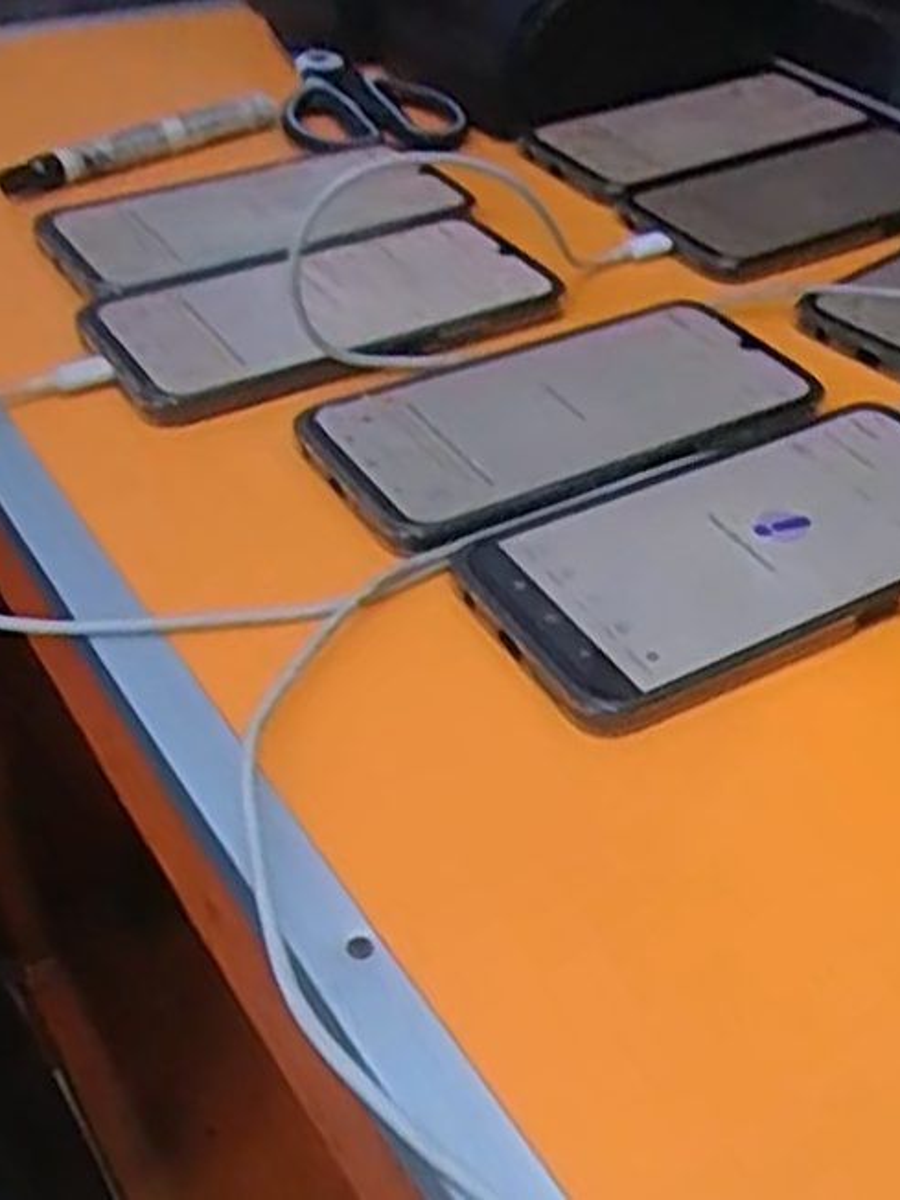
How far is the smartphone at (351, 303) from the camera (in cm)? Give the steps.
Edges: (114, 371), (539, 266)
Physical span parallel to the image plane: about 16.1 cm
Apparent span = sqrt((539 - 114)^2 + (371 - 266)^2) = 438 px
Focal length: about 1340 px
Depth = focal length * physical span / apparent span = 1340 * 16.1 / 438 = 49.3 cm
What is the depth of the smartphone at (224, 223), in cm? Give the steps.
Edges: (54, 261), (445, 179)
Physical span parallel to the image plane: about 16.1 cm
Apparent span = sqrt((445 - 54)^2 + (261 - 179)^2) = 400 px
Depth = focal length * physical span / apparent span = 1340 * 16.1 / 400 = 53.9 cm
